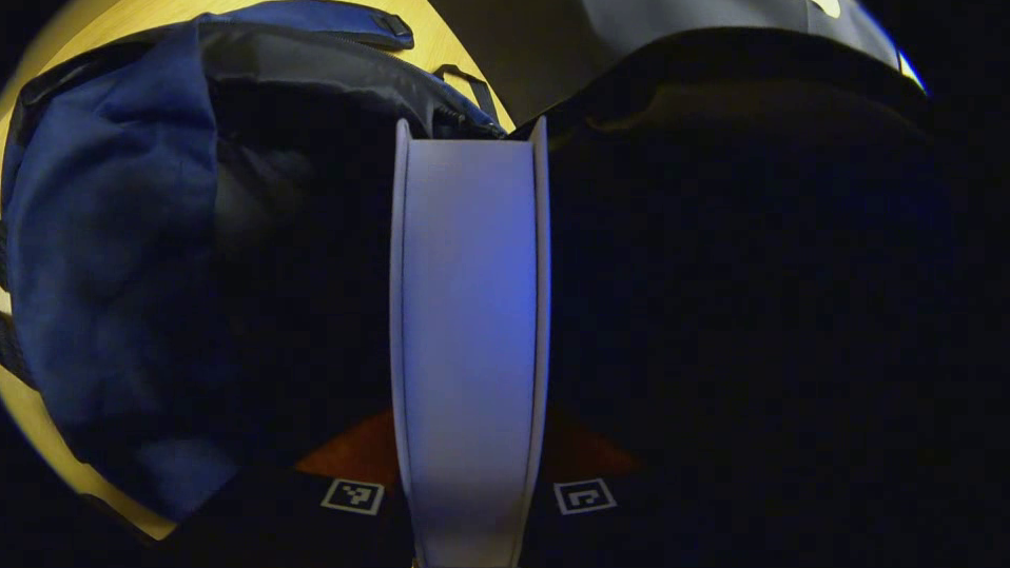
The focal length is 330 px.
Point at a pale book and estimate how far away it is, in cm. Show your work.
Location: (470, 297)
Opposite edges: (392, 346), (546, 346)
Size in the image = 546 − 392 = 154 px
True size ≈ 4.0 cm
Distance from the camera = focal length × true size ÷ size in the image = 330 × 4.0 ÷ 154 = 8.6 cm
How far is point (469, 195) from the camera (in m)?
0.09
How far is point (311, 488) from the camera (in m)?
0.06
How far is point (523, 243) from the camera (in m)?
0.09
